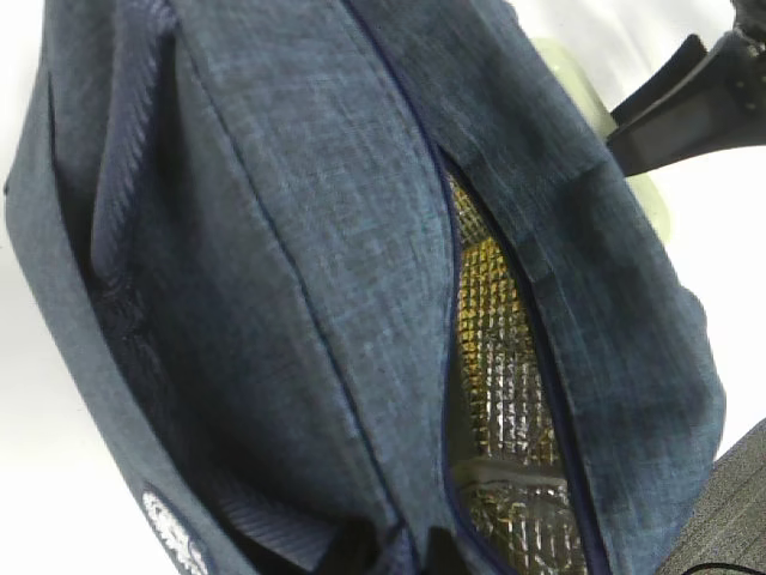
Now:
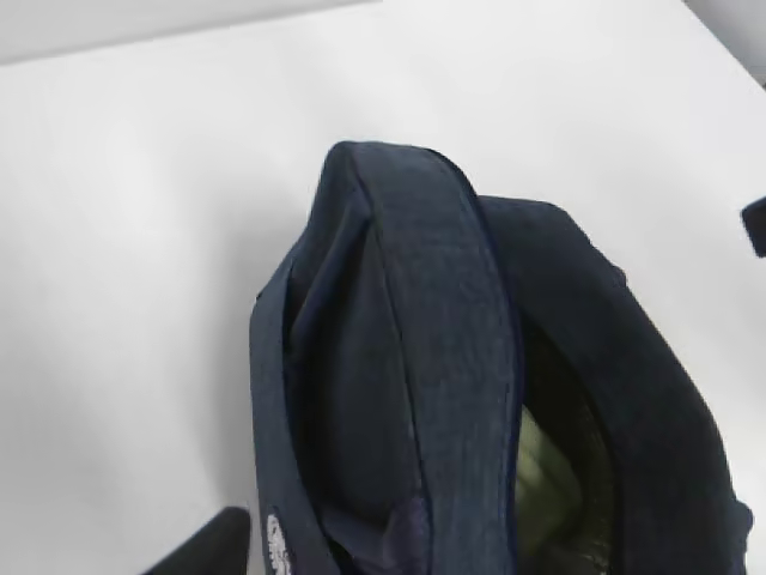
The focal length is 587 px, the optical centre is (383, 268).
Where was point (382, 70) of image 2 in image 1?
out of view
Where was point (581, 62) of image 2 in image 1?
out of view
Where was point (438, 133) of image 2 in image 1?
out of view
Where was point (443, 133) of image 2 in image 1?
out of view
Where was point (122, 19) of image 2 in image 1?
out of view
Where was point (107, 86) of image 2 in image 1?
out of view
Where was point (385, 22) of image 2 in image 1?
out of view
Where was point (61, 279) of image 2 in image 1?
out of view
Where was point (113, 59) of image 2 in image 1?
out of view
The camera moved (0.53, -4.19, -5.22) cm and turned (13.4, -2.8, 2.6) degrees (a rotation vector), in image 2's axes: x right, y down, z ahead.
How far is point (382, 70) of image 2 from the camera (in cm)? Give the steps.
In image 1: out of view, so can't triangulate
Depth ≈ 54.3 cm
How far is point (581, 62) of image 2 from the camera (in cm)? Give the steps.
In image 1: out of view, so can't triangulate
Depth ≈ 60.5 cm
